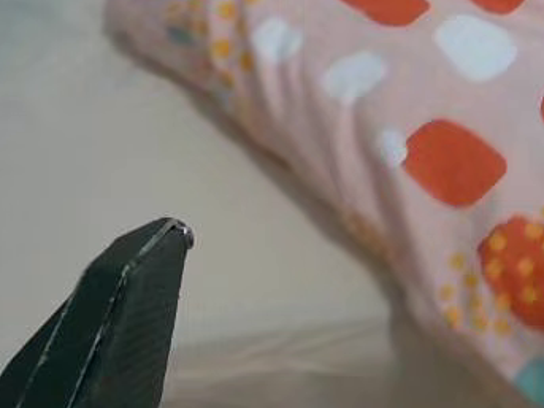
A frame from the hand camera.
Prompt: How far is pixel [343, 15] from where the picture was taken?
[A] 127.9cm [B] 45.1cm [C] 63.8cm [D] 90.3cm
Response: B

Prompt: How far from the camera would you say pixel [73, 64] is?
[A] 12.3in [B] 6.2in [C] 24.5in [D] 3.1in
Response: C

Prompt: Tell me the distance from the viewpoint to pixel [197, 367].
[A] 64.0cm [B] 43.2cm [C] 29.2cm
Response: B

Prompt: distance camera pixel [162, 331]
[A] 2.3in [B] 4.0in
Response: B

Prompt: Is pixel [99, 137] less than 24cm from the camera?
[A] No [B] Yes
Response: A

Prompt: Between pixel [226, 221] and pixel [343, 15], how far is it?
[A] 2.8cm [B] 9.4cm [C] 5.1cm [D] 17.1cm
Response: D

